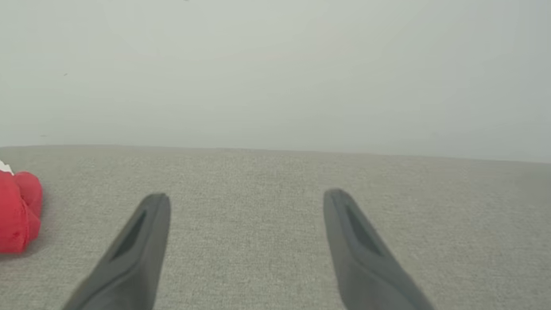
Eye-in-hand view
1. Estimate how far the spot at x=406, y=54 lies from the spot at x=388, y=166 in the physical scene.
24.8 cm.
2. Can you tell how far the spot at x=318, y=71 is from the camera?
63.2 cm.
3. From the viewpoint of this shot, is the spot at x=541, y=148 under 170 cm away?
Yes.
